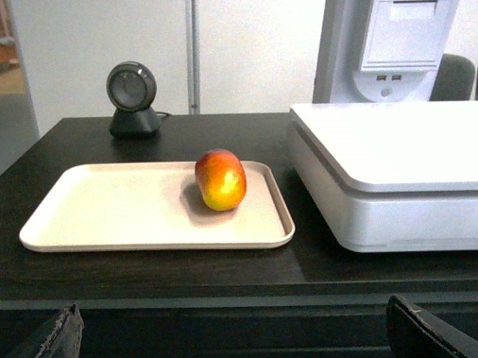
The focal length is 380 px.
**How far away does the mango sit from the point where this was shot?**
17.4 inches.

**left or right to line up w/ the beige tray?**
Left.

**Along the line the hand is pointing, how far ahead of the fingertips does the beige tray lie?**
13.5 inches.

